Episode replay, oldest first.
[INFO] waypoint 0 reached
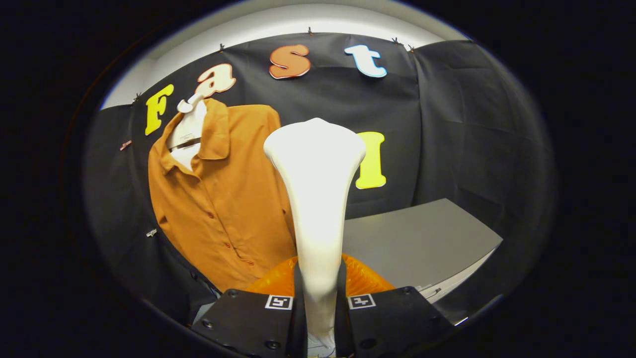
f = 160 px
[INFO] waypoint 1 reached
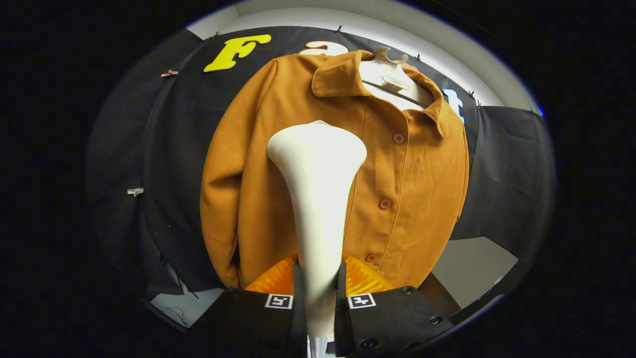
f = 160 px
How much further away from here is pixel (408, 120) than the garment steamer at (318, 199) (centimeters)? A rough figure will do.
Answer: Roughly 7cm
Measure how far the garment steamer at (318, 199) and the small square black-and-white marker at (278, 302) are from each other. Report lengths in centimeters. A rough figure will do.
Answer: Roughly 8cm
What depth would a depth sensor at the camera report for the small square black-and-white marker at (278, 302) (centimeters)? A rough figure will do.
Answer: Roughly 6cm
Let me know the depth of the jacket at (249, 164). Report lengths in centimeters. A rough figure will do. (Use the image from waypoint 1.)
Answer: Roughly 16cm
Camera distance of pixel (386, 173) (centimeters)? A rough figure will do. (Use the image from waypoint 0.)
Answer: Roughly 81cm
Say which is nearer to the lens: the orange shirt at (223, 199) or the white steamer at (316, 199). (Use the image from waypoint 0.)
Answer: The white steamer
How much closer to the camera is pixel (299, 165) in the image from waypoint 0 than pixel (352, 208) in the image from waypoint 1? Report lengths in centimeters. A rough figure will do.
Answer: 8cm
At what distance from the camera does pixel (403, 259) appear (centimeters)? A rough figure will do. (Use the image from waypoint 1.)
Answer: Roughly 22cm
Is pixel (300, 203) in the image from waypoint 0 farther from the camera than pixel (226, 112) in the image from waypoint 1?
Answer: No
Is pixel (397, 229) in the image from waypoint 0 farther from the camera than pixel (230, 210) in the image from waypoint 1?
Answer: Yes
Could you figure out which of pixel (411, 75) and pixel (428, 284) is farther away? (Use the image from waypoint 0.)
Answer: Pixel (411, 75)
